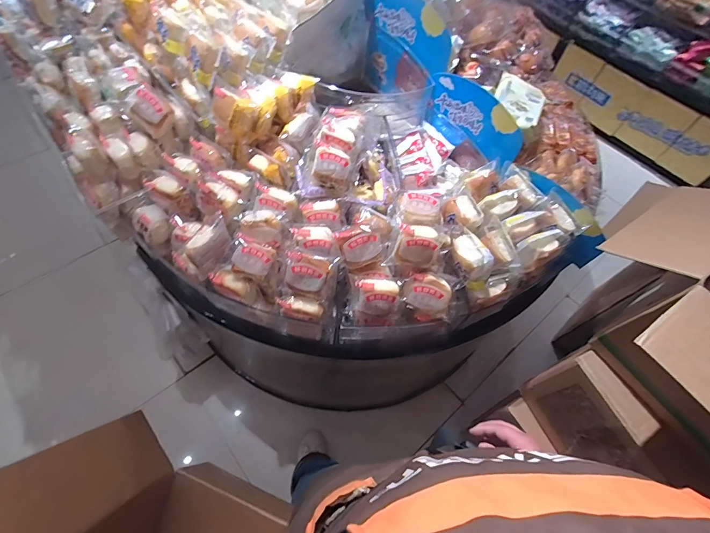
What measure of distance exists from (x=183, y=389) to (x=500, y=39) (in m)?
1.557

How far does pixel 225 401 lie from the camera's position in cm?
140.3

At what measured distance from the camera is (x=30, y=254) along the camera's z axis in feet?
5.963

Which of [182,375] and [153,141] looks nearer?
[153,141]

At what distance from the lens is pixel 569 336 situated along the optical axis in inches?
58.70

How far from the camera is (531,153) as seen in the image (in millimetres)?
913

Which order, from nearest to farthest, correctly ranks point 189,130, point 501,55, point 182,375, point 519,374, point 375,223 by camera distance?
1. point 375,223
2. point 189,130
3. point 501,55
4. point 182,375
5. point 519,374

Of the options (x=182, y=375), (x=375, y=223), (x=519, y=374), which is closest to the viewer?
(x=375, y=223)

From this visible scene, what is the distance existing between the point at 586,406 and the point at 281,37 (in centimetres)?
105.0

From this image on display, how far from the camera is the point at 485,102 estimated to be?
2.635 feet

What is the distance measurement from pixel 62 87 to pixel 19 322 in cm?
113.6

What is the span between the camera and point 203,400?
139.8 centimetres

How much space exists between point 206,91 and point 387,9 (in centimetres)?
46.5

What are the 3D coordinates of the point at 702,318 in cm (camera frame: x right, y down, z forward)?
(48.8, 7.4, 51.2)

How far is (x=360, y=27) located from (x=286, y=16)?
190 millimetres

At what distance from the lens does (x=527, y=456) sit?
1.185 ft

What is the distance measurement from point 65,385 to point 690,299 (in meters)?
1.837

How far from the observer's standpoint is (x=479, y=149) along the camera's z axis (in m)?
0.885

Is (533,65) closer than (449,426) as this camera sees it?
Yes

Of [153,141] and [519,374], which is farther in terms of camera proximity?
[519,374]

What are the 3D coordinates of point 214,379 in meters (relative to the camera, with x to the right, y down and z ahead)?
(-0.553, 0.443, 1.429)

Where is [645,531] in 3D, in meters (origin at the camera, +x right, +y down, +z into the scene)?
(0.186, 0.170, 0.233)

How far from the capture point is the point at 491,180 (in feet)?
2.609
